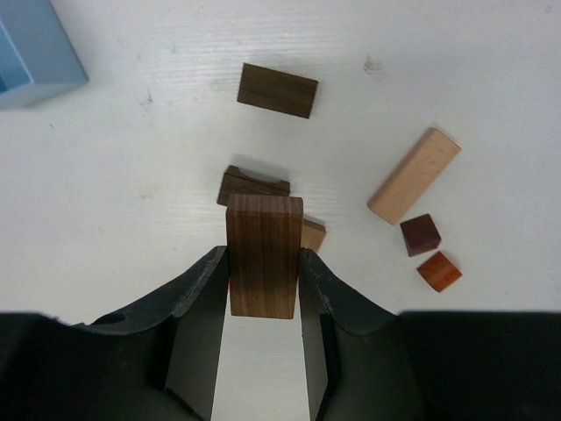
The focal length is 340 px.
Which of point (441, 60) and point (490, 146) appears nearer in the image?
point (441, 60)

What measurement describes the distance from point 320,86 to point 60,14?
222mm

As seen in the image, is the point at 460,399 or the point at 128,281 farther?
the point at 128,281

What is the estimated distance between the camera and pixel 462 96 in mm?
290

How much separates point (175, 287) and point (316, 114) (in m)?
0.238

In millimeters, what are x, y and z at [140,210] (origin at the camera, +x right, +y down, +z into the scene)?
(-135, -6, 337)

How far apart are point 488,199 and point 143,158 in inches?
12.89

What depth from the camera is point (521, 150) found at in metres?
0.305

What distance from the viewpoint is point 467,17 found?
10.59 inches

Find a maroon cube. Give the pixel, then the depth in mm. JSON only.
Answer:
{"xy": [421, 234], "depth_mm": 325}

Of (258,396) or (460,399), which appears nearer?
(460,399)

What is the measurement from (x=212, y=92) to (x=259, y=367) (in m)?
0.310

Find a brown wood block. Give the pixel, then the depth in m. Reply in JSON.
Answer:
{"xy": [263, 253], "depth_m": 0.141}

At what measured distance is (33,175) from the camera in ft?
1.077

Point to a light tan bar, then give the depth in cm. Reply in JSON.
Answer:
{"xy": [414, 175], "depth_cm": 30.1}

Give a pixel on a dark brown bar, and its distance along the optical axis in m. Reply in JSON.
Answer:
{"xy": [278, 89], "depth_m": 0.265}

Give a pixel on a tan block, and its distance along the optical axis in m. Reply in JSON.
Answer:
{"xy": [312, 235], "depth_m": 0.324}

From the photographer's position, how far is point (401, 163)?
310 mm

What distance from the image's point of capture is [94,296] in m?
0.377

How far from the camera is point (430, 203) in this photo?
325mm

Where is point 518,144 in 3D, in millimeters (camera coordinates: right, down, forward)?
(216, -64, 303)

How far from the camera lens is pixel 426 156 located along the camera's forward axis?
0.969 ft
